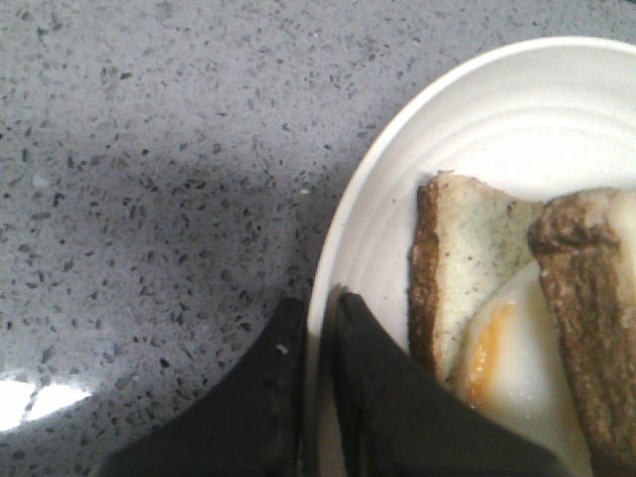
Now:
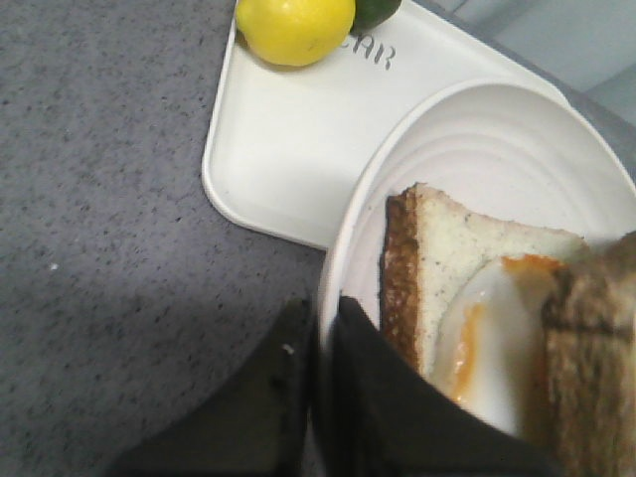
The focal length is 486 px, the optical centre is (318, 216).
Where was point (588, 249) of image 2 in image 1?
out of view
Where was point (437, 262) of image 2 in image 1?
moved
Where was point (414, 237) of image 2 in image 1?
moved
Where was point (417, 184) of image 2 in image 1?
moved
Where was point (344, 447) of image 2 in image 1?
on the gripper
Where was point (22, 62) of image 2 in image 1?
out of view
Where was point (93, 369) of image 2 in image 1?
[319, 137]
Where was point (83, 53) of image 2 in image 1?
out of view
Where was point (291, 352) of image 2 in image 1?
on the gripper
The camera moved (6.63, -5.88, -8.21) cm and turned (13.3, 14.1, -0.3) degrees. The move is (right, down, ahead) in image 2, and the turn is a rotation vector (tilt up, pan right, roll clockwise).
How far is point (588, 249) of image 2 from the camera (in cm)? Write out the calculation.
Match in image 1: out of view, so can't triangulate
Depth by eye: about 21.0 cm
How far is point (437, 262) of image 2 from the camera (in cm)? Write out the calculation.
Match in image 1: it moved, so can't triangulate
Depth by eye: about 17.2 cm
